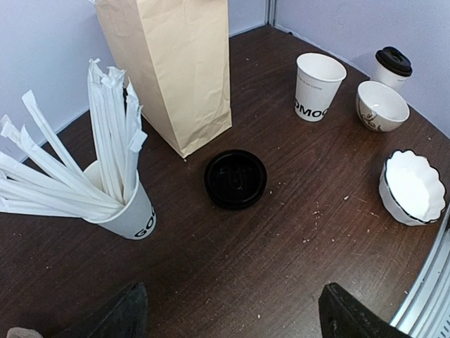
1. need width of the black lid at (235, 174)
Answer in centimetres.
8.8 centimetres
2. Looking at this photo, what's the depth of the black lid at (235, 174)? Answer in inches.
14.0 inches
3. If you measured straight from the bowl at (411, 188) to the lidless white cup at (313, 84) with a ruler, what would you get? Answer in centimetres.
25.5 centimetres
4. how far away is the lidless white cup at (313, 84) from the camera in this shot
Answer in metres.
0.353 metres
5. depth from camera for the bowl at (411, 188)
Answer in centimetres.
33.9 centimetres
